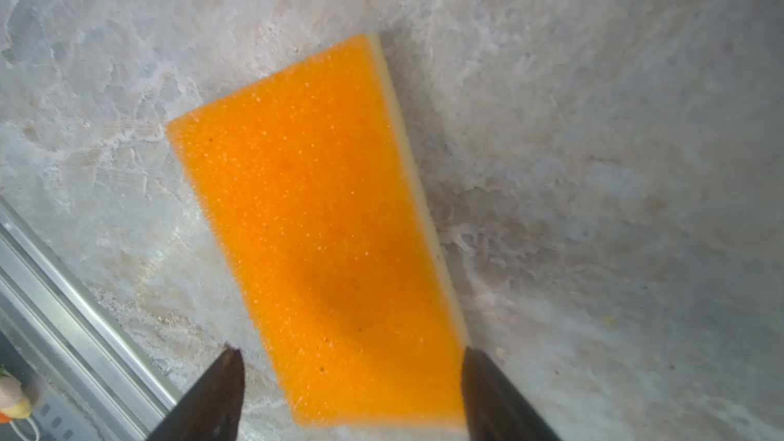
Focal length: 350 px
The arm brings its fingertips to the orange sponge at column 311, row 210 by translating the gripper 0.4 inches left, 1.2 inches up and 1.1 inches forward.
